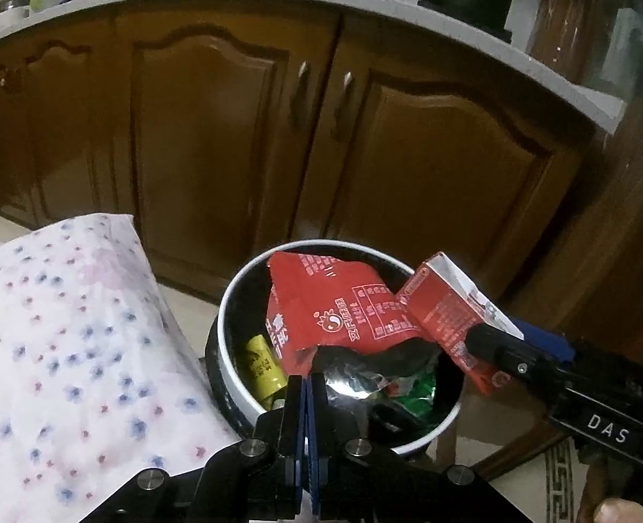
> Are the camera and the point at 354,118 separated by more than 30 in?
No.
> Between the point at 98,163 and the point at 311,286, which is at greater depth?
The point at 98,163.
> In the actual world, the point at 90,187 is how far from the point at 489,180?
35.7 in.
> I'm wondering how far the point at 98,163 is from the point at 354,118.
24.0 in.
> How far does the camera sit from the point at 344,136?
20.7 in.
